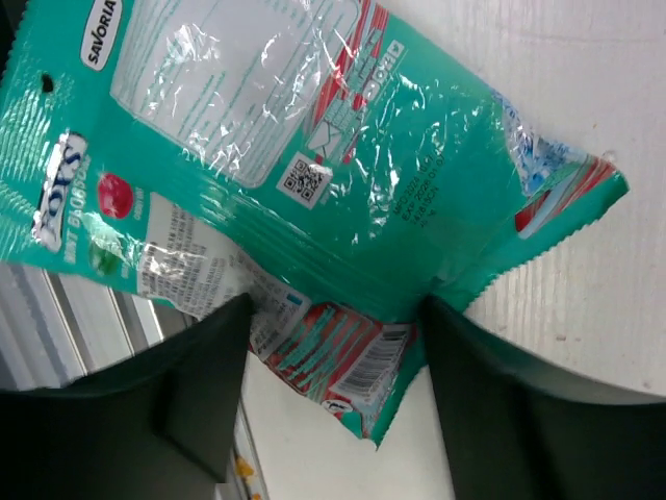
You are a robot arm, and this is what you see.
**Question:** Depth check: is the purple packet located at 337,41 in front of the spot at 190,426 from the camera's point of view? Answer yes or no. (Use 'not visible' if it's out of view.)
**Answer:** not visible

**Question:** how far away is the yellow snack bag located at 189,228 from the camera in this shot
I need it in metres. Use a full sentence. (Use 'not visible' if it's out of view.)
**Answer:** not visible

